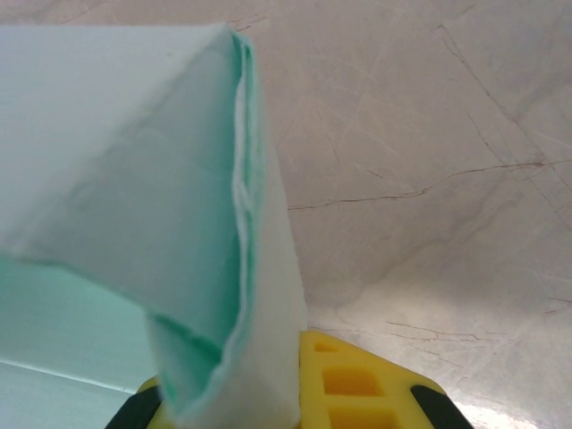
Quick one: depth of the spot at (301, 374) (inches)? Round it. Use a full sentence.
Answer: The range from the camera to the spot at (301, 374) is 3 inches.
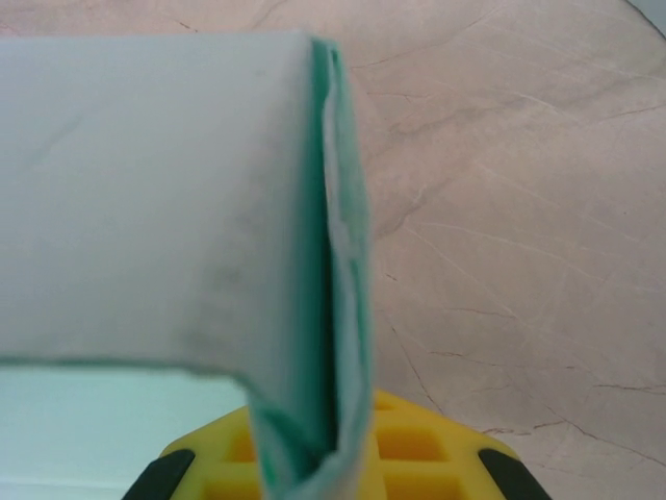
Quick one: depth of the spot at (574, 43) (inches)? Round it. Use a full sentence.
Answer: The range from the camera to the spot at (574, 43) is 6 inches.
